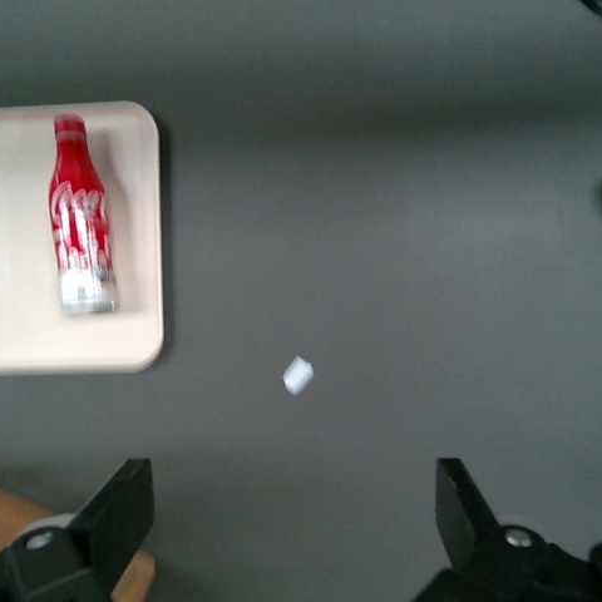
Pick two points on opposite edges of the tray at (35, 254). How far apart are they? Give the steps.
True size: about 27.8 cm
Edge pixels: (32, 106), (38, 372)
Size in pixels = sqrt((38 - 32)^2 + (372 - 106)^2) = 266 px
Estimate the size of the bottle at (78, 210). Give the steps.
True size: about 19.4 cm
Edge pixels: (68, 115), (90, 312)
Size in pixels = sqrt((90 - 68)^2 + (312 - 115)^2) = 198 px
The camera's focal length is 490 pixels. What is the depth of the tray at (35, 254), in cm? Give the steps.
Distance from the camera = focal length * true size / size in pixels = 490 * 27.8 / 266 = 51.2 cm
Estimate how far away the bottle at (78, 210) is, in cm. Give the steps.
Distance from the camera = focal length * true size / size in pixels = 490 * 19.4 / 198 = 48.0 cm
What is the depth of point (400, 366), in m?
0.482
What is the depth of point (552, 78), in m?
0.483
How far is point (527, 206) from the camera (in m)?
0.481
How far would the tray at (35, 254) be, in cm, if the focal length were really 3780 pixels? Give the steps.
Distance from the camera = focal length * true size / size in pixels = 3780 * 27.8 / 266 = 395.1 cm
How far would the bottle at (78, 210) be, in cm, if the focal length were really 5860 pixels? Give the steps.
Distance from the camera = focal length * true size / size in pixels = 5860 * 19.4 / 198 = 574.2 cm
